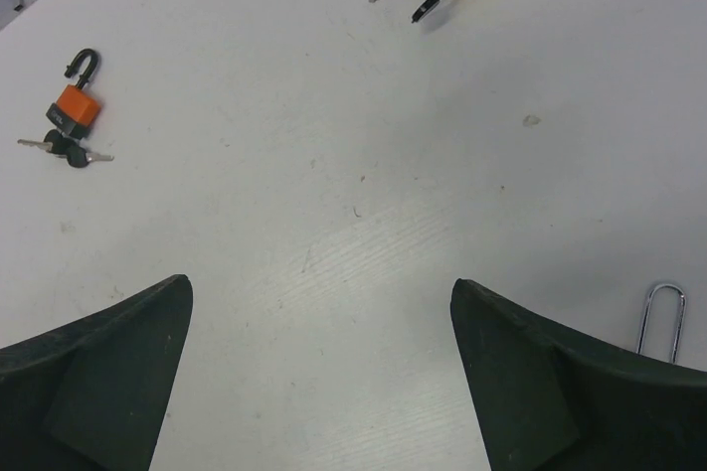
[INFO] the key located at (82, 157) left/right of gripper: Left
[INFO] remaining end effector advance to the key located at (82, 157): 261 millimeters
